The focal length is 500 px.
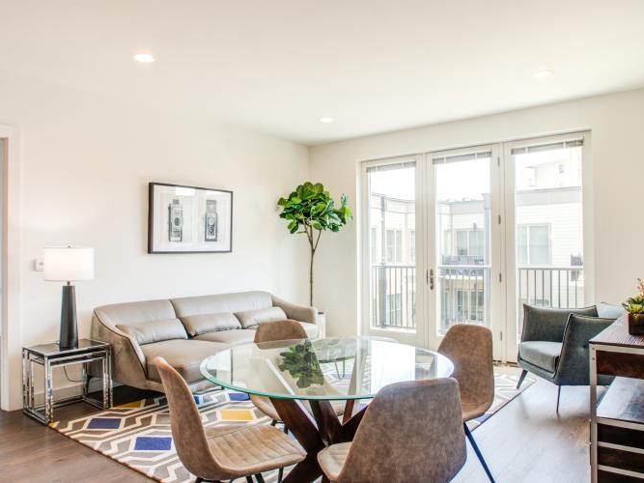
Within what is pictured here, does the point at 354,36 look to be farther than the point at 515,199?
No

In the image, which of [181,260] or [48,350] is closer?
[48,350]

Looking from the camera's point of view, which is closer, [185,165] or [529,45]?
[529,45]

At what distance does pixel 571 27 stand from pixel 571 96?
1.61 m

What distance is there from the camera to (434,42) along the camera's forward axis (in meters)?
3.33

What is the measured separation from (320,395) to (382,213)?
14.4 feet

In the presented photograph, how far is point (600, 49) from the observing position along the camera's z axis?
11.5 feet

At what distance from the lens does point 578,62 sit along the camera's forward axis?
12.2ft

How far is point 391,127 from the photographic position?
18.5ft

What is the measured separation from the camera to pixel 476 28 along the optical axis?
3.12m

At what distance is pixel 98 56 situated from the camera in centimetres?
345

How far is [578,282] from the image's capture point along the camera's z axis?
15.9 ft

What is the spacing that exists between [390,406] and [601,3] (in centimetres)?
261

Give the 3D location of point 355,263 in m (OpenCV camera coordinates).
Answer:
(0.42, 0.27, 6.17)

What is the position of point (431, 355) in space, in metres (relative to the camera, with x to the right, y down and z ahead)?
(0.59, 0.62, 2.70)

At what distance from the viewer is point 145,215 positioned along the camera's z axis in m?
4.66

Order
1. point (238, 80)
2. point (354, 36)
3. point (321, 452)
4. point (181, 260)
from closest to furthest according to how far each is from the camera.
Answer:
point (321, 452), point (354, 36), point (238, 80), point (181, 260)

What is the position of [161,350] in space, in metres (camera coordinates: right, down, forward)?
(-1.23, 0.83, 3.77)

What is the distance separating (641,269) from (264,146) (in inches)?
159

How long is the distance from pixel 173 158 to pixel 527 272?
12.4ft

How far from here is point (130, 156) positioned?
454 cm

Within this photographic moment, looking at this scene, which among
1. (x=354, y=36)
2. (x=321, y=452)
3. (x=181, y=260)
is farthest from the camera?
(x=181, y=260)

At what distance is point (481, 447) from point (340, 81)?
9.49 ft
